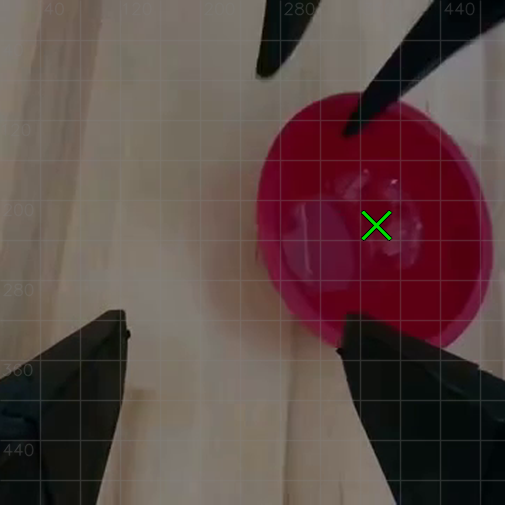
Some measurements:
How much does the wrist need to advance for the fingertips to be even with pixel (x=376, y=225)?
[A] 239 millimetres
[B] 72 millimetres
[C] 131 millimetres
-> C
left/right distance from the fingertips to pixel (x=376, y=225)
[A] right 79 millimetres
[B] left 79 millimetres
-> A
